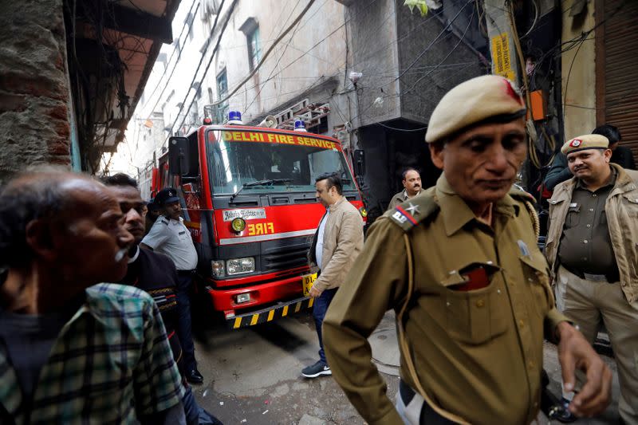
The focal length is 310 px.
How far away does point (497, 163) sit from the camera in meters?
0.93

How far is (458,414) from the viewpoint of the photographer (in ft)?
3.07

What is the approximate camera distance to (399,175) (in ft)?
29.2

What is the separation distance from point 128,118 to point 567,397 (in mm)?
7865

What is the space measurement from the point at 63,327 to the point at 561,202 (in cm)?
310

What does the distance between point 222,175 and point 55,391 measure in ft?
9.50

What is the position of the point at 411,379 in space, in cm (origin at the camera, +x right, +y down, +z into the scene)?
(31, 55, 103)

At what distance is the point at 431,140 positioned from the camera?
101 cm

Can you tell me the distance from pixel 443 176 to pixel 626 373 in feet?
7.42

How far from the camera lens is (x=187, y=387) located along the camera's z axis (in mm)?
1601

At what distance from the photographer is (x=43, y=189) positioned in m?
0.76

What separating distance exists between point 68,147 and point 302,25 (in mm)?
9959

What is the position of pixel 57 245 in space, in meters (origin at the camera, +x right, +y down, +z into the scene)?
(-0.64, 0.08, 0.76)

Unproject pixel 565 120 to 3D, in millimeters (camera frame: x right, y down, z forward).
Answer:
(3888, -1462, 4965)

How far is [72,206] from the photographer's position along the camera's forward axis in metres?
0.78

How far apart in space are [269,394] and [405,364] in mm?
2235

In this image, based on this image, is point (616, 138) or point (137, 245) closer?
point (137, 245)

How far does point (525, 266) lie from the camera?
1.06 meters

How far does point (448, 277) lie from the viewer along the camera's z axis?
93cm

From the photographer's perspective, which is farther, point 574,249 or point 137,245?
point 574,249

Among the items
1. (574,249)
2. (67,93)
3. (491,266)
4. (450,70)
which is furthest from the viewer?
(450,70)

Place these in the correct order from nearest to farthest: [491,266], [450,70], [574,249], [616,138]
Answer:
[491,266] < [574,249] < [616,138] < [450,70]

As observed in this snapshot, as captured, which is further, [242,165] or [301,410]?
[242,165]
